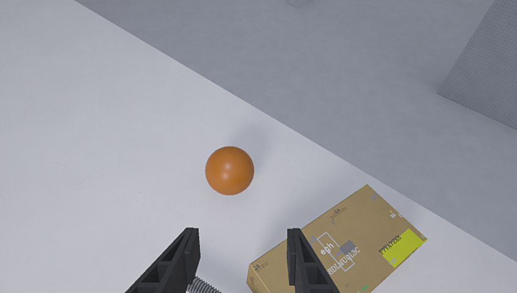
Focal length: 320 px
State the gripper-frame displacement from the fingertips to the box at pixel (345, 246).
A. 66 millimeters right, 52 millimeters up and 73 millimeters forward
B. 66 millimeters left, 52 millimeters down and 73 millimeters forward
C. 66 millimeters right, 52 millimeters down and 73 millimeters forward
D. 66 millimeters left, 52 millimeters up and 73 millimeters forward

C.

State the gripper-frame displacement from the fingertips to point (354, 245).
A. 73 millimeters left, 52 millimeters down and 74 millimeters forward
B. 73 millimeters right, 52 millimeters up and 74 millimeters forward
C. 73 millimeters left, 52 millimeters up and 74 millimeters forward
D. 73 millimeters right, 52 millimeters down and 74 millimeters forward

D.

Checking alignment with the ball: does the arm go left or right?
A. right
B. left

B.

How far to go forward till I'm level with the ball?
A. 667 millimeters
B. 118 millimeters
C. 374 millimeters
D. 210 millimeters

B.

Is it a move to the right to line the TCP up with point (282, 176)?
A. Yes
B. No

A.

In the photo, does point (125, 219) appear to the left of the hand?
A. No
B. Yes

B.

